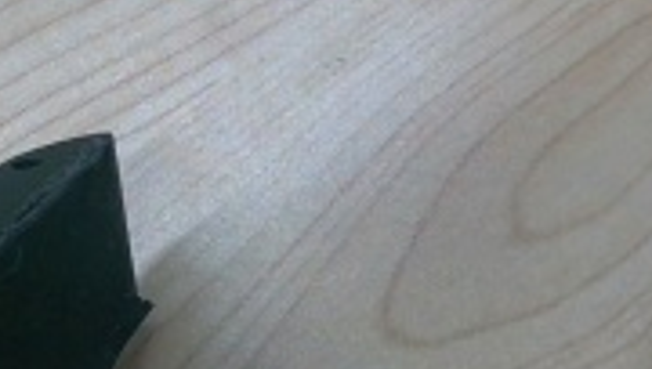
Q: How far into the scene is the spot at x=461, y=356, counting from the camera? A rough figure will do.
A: 0.10 meters
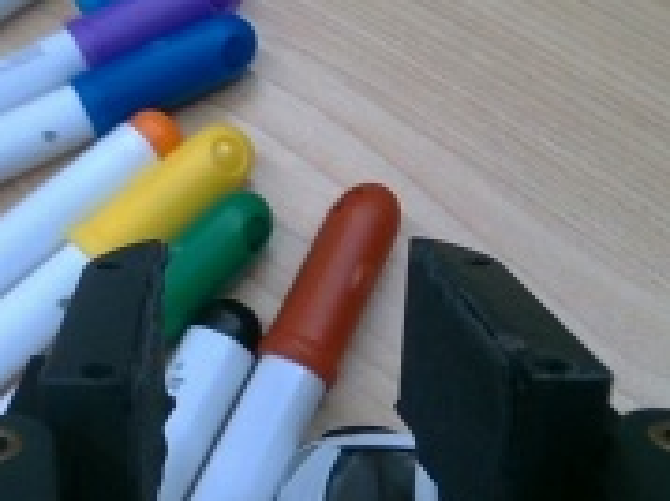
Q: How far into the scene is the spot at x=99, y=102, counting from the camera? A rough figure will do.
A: 0.19 meters
